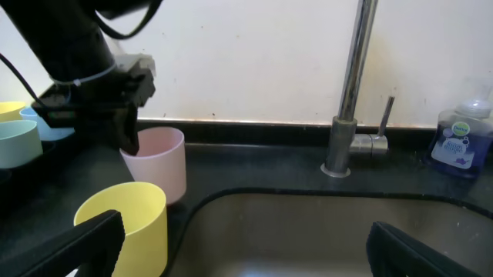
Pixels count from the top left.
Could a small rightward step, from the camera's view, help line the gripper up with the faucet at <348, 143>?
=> yes
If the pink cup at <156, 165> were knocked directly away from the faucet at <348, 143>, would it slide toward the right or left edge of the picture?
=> left
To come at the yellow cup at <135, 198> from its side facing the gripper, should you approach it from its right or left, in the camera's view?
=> right
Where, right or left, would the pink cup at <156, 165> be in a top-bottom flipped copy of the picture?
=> left
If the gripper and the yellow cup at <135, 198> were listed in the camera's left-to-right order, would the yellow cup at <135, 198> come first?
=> yes
